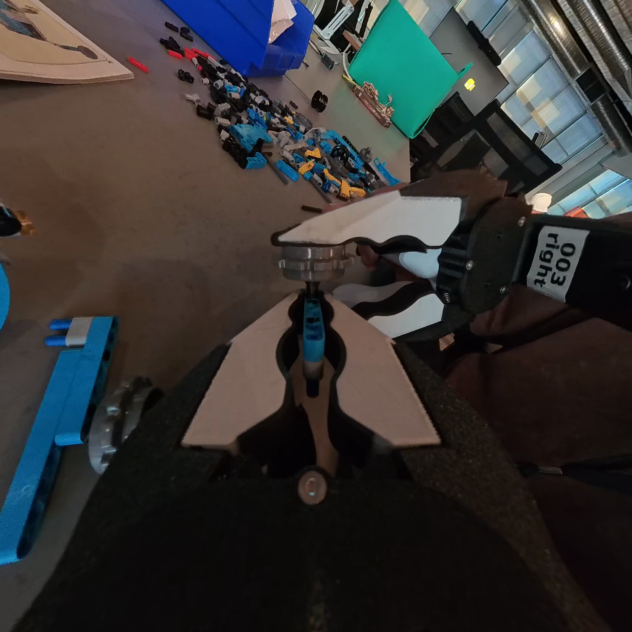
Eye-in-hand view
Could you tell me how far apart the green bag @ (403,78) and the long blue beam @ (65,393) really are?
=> The distance is about 147.2 cm.
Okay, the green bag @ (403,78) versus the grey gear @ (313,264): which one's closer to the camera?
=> the grey gear
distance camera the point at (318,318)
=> That's 10.8 cm.
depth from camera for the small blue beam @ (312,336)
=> It's about 9.6 cm away.
